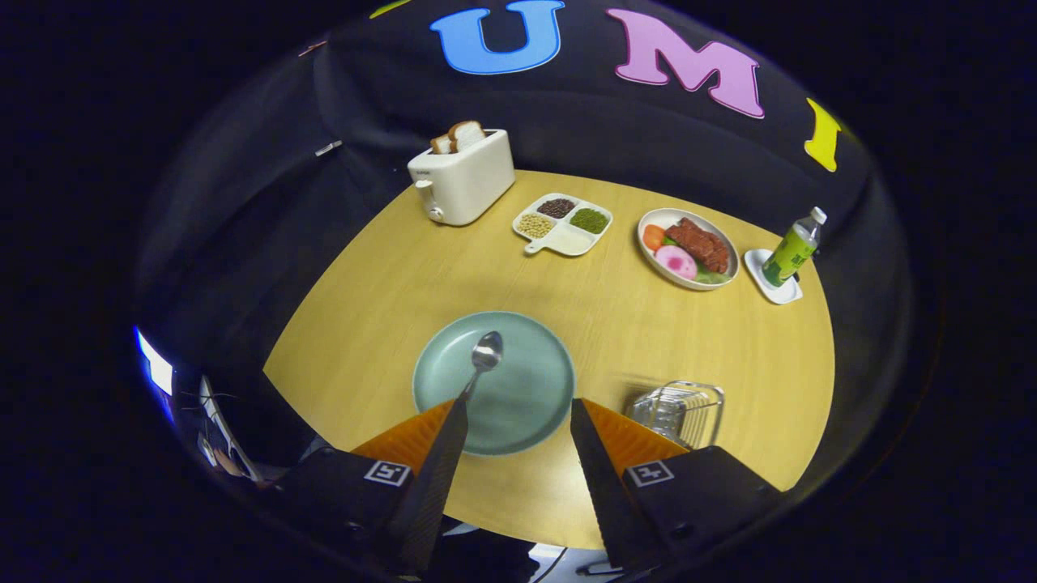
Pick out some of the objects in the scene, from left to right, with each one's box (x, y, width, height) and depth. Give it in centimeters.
- white toaster: [408, 129, 107, 97]; 42.2 cm
- teal plate: [413, 312, 162, 144]; 29.3 cm
- bread slice: [447, 121, 39, 30]; 39.9 cm
- metal spoon: [459, 331, 44, 69]; 33.6 cm
- white divided dish: [512, 193, 101, 64]; 44.0 cm
- metal wire basket: [625, 381, 99, 68]; 25.8 cm
- white bowl: [637, 208, 102, 83]; 45.3 cm

